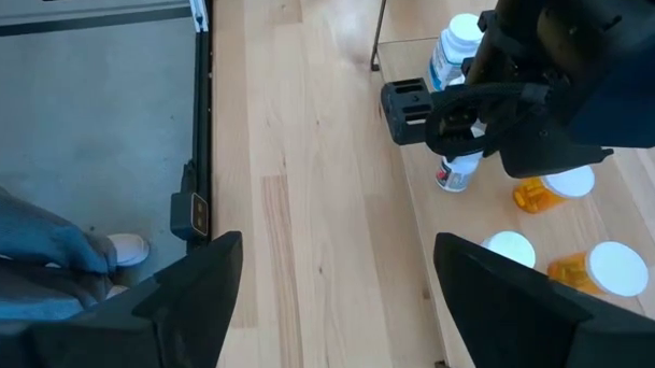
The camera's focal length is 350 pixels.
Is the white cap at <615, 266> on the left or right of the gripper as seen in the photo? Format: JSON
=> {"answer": "right"}
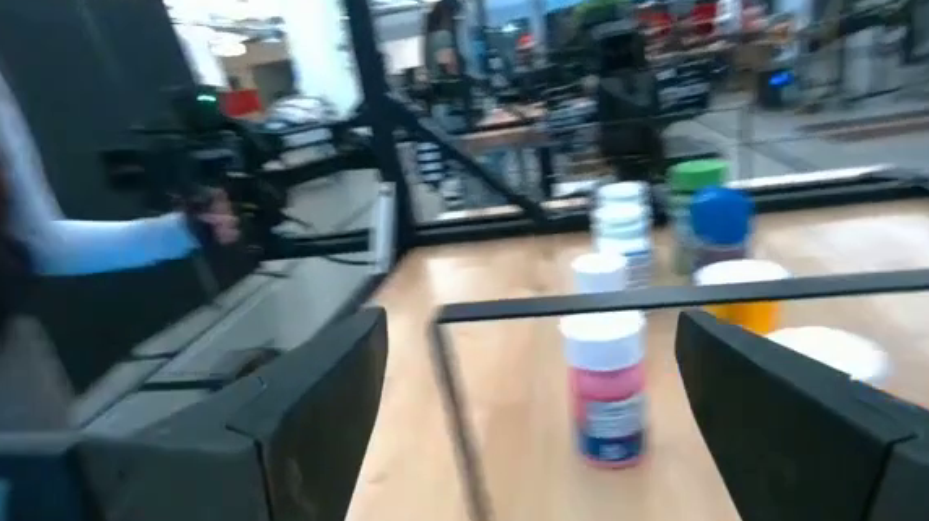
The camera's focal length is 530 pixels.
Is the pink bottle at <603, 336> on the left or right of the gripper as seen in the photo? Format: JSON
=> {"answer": "right"}
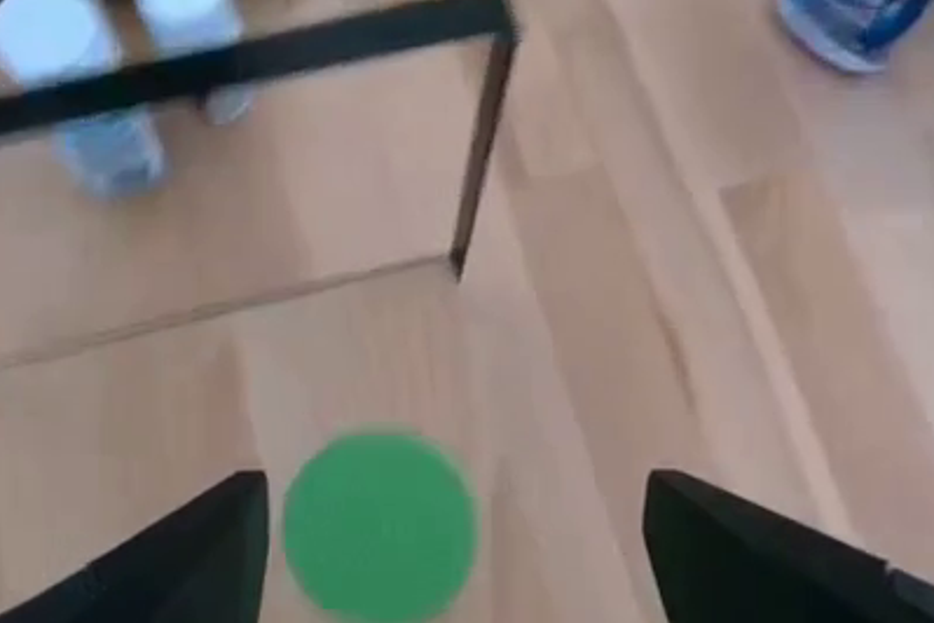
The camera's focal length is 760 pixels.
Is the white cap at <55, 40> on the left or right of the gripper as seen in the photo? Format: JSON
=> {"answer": "left"}
